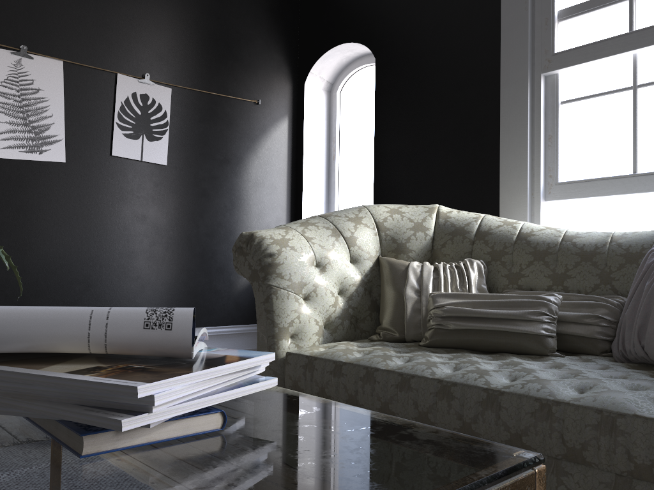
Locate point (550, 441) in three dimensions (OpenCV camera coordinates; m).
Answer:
(0.60, 0.49, 1.51)

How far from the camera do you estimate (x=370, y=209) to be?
2.95 metres

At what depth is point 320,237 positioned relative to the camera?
2707 millimetres

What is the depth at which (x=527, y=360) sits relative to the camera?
81.9 inches

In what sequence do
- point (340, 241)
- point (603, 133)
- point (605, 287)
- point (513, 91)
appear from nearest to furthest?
point (605, 287) < point (340, 241) < point (603, 133) < point (513, 91)

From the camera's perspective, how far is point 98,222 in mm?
3780

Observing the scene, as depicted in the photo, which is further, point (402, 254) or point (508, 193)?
point (508, 193)

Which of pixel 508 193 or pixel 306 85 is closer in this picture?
pixel 508 193

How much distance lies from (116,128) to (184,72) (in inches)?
28.7

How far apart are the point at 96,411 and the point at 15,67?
3.60 metres

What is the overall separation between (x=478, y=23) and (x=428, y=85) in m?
0.50

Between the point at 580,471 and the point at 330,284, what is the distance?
140 centimetres

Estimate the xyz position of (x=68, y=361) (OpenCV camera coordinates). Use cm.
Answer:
(-29, 12, 64)

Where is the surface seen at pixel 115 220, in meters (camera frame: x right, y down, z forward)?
(-1.44, -0.24, 3.86)

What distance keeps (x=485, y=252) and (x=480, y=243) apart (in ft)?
0.20

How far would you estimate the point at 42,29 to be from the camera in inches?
140

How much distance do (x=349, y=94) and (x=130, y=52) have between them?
1.88 meters

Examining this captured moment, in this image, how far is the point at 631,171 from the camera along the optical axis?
2910 mm

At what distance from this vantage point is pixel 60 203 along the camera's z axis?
11.9 ft

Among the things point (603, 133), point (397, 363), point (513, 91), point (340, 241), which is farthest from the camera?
point (513, 91)

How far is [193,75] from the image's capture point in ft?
14.0

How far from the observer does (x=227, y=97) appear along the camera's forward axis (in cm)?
448

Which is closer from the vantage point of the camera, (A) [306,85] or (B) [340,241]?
(B) [340,241]
